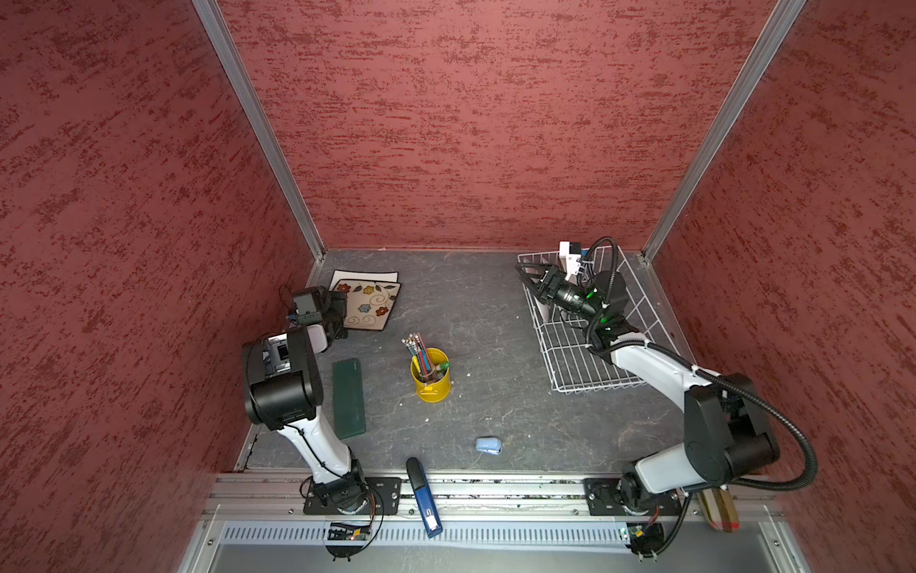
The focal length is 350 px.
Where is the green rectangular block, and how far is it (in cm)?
(347, 385), 90.5 cm
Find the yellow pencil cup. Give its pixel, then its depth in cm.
(432, 381), 81.1 cm
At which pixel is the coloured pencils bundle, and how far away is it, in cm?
(421, 359), 81.9 cm
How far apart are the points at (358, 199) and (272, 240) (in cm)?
28.3
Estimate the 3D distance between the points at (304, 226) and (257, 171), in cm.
26.2
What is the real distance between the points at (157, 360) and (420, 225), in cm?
77.4
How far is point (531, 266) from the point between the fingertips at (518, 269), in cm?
5.8
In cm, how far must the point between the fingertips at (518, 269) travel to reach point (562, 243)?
11.2
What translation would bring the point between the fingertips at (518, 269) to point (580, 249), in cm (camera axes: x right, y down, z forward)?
13.3, -4.2, -2.6
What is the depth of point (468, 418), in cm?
86.7
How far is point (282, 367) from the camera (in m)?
0.556
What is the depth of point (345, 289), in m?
1.108
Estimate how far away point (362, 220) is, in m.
1.185
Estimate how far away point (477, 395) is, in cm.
90.4
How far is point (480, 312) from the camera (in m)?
1.083
